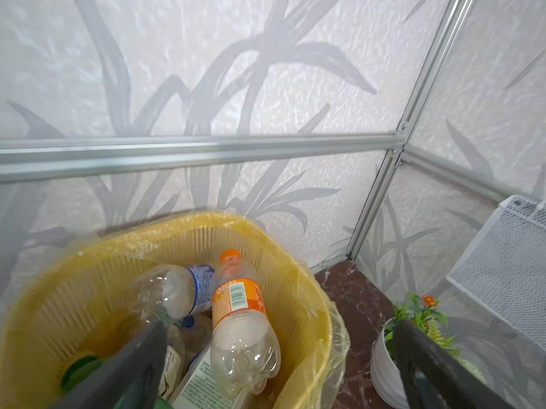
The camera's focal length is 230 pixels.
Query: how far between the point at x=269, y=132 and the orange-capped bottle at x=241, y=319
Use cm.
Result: 28.4 cm.
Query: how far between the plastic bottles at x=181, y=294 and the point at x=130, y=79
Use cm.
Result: 23.5 cm.
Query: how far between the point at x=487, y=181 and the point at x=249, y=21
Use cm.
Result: 53.7 cm.
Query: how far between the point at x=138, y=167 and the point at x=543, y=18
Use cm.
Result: 68.5 cm.
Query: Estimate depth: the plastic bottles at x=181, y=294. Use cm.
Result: 26.7 cm.
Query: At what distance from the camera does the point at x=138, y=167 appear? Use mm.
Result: 282 mm.
